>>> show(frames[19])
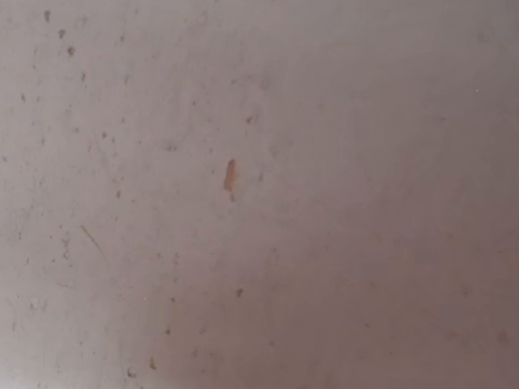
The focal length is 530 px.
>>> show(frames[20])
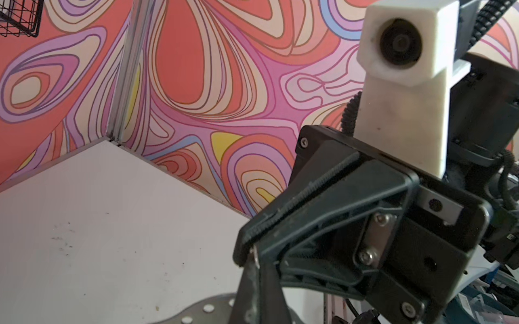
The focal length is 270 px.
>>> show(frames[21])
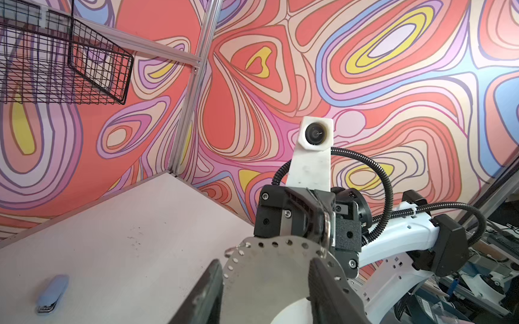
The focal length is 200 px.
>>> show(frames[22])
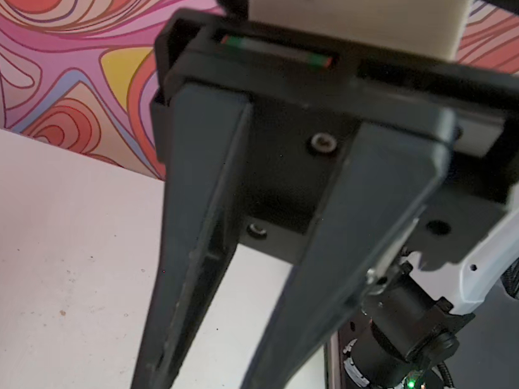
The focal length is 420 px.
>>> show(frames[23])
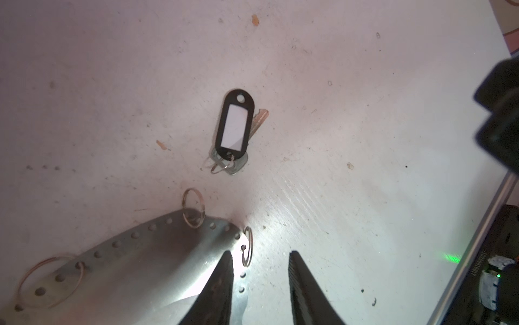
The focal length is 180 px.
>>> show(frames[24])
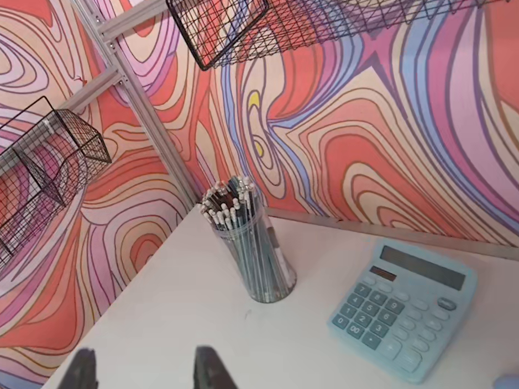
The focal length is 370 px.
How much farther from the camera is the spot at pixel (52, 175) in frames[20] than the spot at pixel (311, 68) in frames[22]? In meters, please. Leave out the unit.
0.505

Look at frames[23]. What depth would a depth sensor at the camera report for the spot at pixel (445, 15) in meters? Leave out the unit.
0.215

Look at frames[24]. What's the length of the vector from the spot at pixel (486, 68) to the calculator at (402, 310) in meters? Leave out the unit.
0.279

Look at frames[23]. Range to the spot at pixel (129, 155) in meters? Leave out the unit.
0.112

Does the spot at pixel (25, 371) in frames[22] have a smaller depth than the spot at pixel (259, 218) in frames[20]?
no

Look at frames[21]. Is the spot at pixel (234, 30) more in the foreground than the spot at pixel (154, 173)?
yes

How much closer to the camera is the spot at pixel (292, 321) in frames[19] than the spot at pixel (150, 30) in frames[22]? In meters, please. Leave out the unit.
0.524

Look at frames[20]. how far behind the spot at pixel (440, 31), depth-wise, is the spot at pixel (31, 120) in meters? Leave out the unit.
0.460

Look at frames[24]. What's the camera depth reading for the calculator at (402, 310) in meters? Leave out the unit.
0.553

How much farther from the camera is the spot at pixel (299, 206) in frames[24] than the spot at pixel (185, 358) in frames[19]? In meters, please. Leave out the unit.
0.663

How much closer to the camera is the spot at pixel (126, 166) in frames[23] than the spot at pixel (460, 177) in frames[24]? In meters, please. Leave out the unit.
0.490

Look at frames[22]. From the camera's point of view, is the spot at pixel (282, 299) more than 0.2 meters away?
no

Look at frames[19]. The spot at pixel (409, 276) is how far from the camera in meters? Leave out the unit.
0.154

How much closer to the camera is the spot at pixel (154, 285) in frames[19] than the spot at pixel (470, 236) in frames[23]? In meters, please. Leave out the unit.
0.072

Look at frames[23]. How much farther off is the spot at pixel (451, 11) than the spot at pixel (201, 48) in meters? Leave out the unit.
0.092

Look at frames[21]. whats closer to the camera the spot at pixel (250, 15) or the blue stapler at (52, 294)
blue stapler at (52, 294)

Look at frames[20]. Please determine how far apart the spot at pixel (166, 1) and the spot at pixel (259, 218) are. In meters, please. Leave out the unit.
0.731

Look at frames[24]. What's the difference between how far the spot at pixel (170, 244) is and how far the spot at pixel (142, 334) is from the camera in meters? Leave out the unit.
0.173

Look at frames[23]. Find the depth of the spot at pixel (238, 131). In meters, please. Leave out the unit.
0.131

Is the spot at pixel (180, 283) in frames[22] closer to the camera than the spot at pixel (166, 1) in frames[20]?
yes

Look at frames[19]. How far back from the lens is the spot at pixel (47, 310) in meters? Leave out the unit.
0.141

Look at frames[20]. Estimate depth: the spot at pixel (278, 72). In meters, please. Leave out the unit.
0.668

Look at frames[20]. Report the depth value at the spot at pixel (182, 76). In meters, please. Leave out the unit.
0.736

